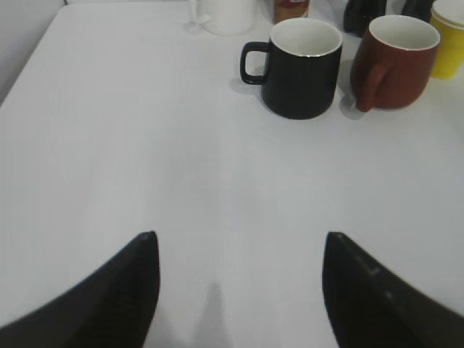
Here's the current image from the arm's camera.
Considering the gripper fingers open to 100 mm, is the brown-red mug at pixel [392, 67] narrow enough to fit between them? yes
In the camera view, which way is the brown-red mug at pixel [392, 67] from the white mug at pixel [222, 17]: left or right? right
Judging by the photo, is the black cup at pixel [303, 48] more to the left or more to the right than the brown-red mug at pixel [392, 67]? left
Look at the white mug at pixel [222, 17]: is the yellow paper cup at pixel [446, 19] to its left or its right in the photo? right
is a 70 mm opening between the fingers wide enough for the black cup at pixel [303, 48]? no
